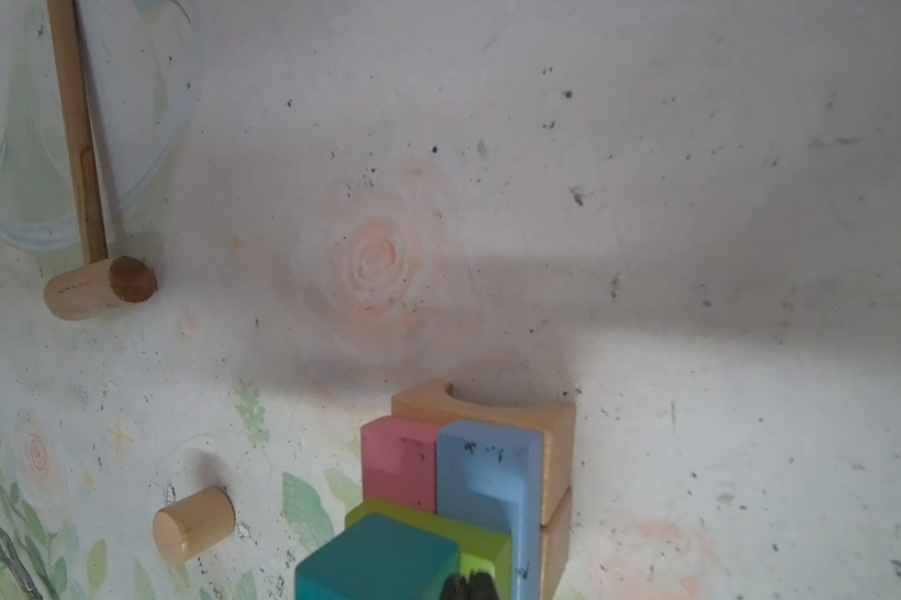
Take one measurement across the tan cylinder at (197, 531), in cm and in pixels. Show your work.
True size ≈ 2.9 cm
Edge pixels: (180, 500), (207, 549)
Size in the image = √((207 − 180)² + (549 − 500)²) = 56 px
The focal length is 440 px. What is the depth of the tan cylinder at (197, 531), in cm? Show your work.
Depth = focal length × true size / size in the image = 440 × 2.9 / 56 = 22.8 cm
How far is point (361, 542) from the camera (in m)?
0.11
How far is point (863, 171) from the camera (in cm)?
11.4
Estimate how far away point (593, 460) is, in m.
0.16
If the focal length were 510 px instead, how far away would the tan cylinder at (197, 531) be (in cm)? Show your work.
Depth = focal length × true size / size in the image = 510 × 2.9 / 56 = 26.4 cm
